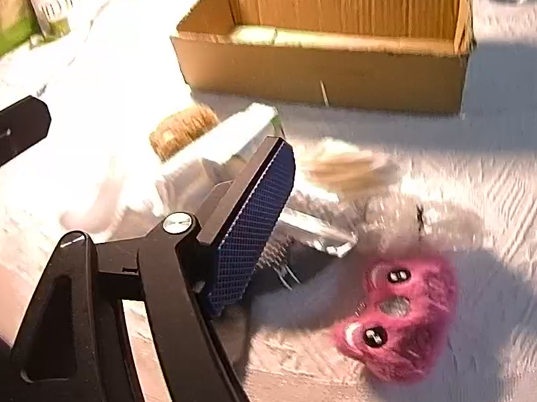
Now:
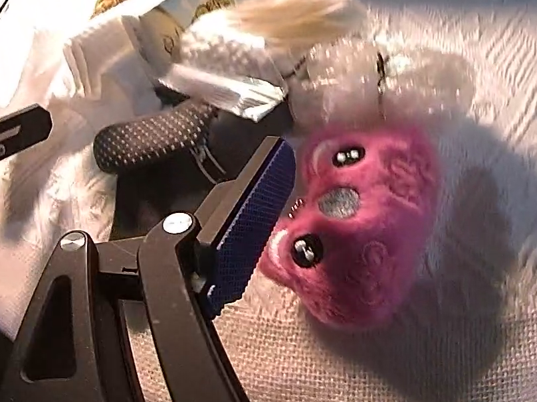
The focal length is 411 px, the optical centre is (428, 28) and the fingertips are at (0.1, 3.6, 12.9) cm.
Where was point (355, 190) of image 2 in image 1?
[406, 299]
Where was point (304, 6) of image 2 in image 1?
[353, 162]
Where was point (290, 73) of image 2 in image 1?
[355, 220]
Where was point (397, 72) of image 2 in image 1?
[431, 221]
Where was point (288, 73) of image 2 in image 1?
[354, 220]
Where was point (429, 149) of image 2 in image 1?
[452, 270]
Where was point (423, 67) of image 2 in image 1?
[450, 219]
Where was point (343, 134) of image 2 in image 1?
[393, 261]
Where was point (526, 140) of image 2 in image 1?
[516, 259]
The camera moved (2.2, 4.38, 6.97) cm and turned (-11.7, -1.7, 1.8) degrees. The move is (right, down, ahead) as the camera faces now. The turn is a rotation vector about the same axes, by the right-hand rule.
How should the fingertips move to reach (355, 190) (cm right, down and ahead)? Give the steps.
Same point in image 1: (406, 299)
Lens distortion: large, but it has little effect on this depth
With the camera's turn undone = (406, 299) rotated by (11.7, 1.7, -1.8) degrees = (426, 192)
Parallax in x = 426 - 355 = 71 px
Pixels from centre = 426 - 428 = -2 px
Depth = (focal length * move right - pixels from centre * move ahead) / parallax = (411 * 2.2 - (-2) * 6.97) / 71 = (904.2 - (-13.94)) / 71 = 918.14 / 71 = 12.9 cm
Right of the camera: about -2.5 cm
Down from the camera: about 5.5 cm
From the fingertips = (right, down, depth) - fingertips = (-2.5, 5.5, 12.9) - (0.1, 3.6, 12.9) = (-2.6, 1.9, 0.0) cm
If I closed now, would that point be between the fingertips? maybe
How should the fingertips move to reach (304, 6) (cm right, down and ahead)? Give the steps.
Same point in image 1: (353, 162)
Lens distortion: too large to triangulate
Depth by eye: about 18.6 cm
Right of the camera: about -5.8 cm
Down from the camera: about -1.0 cm
From the fingertips = (right, down, depth) - fingertips = (-5.8, -1.0, 18.6) - (0.1, 3.6, 12.9) = (-5.9, -4.6, 5.7) cm
If I closed now, would that point be between the fingertips? no
